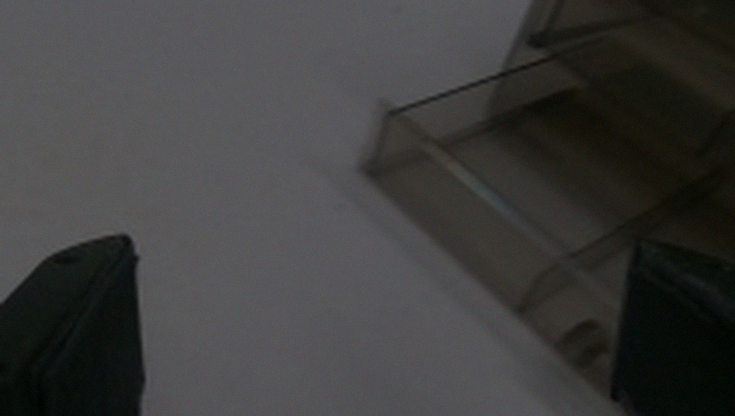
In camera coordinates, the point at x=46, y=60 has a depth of 27.8 cm.
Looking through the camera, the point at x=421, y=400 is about 20.4 cm away.
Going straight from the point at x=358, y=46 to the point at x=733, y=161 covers 16.3 cm.
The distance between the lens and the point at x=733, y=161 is 25.5 cm.
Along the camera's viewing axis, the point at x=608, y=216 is 29.0 cm out.
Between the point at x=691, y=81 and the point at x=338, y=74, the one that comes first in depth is the point at x=691, y=81.
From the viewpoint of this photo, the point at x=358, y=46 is 34.5 cm away.
